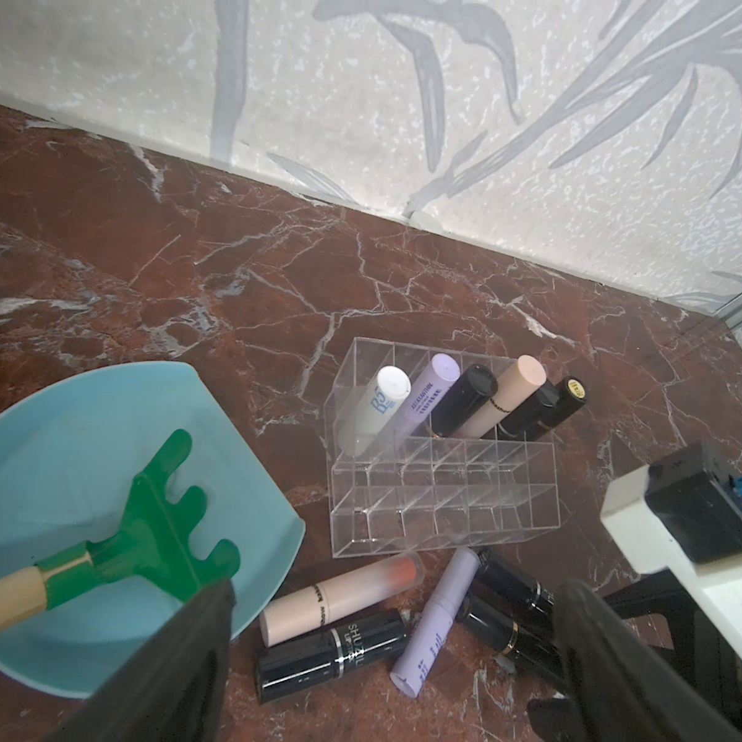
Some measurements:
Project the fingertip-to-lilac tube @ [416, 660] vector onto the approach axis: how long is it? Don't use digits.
seven centimetres
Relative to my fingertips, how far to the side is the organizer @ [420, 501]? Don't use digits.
two centimetres to the right
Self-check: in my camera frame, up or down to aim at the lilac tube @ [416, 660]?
down
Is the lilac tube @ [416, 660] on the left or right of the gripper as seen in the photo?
right
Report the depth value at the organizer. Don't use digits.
twenty-eight centimetres
